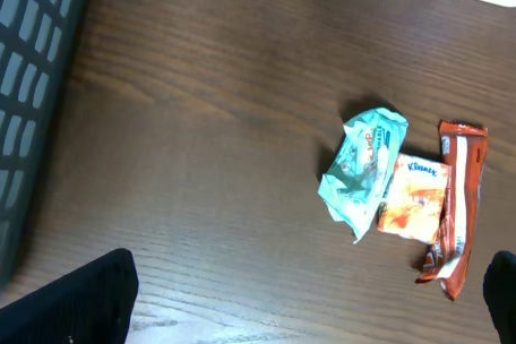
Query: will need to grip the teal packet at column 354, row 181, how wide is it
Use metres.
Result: 0.049 metres
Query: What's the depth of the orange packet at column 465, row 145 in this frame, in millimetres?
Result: 354 millimetres
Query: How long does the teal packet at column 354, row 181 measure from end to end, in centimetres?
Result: 10.7 centimetres
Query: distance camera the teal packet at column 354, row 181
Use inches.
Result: 12.4 inches
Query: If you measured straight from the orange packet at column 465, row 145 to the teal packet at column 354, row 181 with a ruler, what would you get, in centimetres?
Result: 12.3 centimetres
